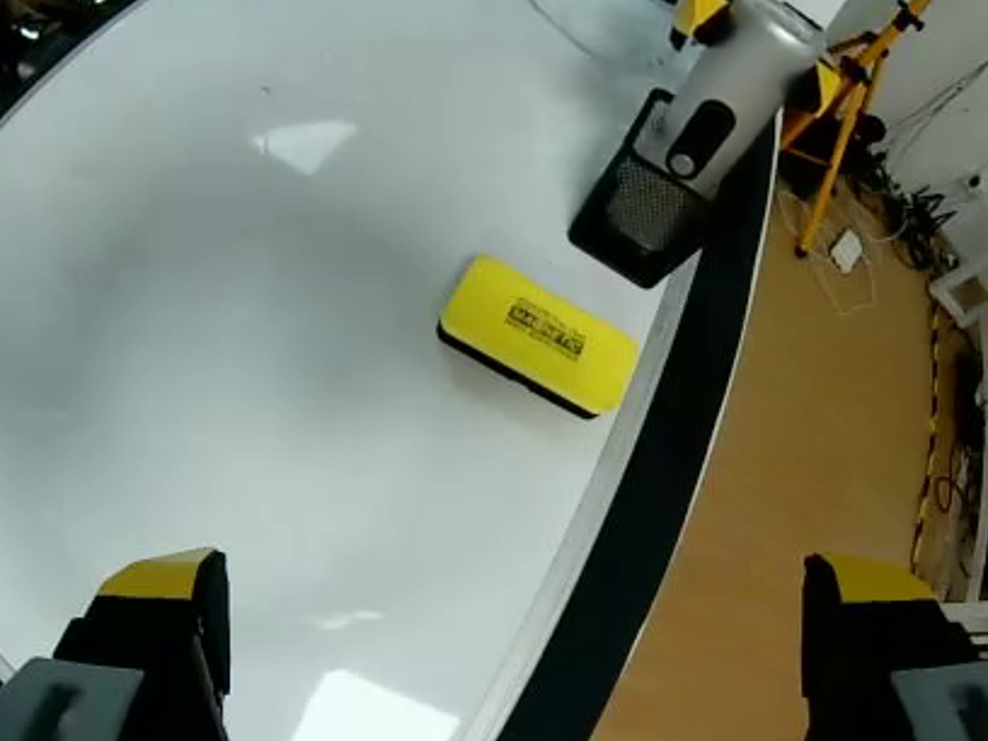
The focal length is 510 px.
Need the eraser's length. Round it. 11 centimetres.
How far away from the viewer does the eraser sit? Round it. 28 centimetres.
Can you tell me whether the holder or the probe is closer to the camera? The probe.
